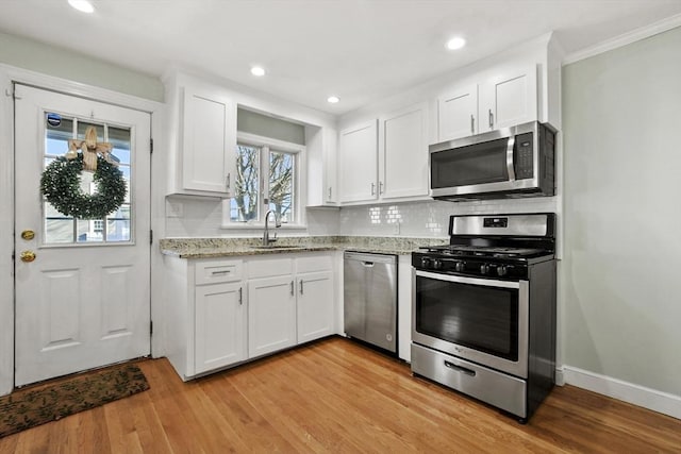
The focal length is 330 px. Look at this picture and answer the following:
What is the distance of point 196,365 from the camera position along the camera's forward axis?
7.75 feet

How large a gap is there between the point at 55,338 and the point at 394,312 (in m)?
2.58

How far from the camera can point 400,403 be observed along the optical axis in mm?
2096

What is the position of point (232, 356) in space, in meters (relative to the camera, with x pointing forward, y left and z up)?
(2.55, 0.85, -1.02)

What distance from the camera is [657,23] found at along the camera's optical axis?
2047 millimetres

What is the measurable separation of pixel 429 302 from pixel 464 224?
2.65 feet

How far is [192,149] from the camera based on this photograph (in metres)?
2.71

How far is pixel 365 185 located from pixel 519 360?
211cm

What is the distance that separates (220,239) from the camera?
10.3 feet

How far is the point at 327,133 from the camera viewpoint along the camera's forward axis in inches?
146

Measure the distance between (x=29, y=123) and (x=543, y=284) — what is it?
3.71 meters

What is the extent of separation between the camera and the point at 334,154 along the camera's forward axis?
148 inches

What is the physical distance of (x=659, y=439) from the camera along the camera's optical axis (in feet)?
5.74

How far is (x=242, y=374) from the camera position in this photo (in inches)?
98.8

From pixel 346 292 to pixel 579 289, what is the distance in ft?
6.26

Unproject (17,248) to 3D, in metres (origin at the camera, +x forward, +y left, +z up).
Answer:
(2.26, 2.25, -0.15)

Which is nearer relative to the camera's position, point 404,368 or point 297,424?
point 297,424

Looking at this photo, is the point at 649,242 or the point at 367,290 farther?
the point at 367,290

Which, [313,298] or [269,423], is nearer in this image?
[269,423]

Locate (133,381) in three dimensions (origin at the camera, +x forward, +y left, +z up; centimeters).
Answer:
(234, 149, -111)

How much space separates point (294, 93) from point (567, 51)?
2.27 m
